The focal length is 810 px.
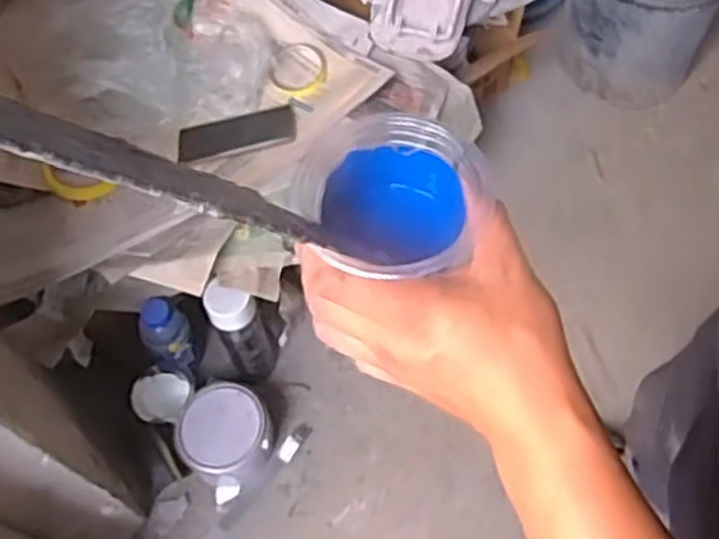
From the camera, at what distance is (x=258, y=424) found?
1276 mm

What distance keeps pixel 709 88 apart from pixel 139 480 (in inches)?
52.90

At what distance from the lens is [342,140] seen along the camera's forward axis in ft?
1.286

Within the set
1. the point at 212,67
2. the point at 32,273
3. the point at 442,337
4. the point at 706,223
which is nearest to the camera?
the point at 442,337

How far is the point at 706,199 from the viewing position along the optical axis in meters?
1.538

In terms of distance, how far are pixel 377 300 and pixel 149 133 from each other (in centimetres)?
87.0

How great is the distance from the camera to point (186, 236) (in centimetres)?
106.2

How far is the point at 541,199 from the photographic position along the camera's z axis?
1500 mm

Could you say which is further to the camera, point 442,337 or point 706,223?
point 706,223

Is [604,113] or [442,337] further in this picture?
[604,113]

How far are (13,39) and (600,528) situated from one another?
1.070 m

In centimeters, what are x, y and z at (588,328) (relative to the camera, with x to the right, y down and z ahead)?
(40.6, 9.9, 139.9)

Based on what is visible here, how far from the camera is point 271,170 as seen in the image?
43.30 inches

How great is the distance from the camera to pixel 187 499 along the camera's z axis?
1.314 meters

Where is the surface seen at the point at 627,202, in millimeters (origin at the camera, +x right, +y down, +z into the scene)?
(528, -133, 1530)

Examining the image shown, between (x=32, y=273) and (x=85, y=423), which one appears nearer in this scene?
(x=32, y=273)

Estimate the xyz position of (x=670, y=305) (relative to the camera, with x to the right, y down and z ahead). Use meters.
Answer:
(0.563, 0.062, 1.416)

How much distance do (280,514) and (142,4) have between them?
774mm

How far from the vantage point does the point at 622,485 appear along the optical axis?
1.115ft

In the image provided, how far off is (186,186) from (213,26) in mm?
995

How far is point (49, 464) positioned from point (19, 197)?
1.076 feet

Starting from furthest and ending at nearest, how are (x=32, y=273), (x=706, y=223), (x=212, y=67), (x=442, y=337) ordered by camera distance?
(x=706, y=223), (x=212, y=67), (x=32, y=273), (x=442, y=337)

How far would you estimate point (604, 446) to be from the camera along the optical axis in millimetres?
346
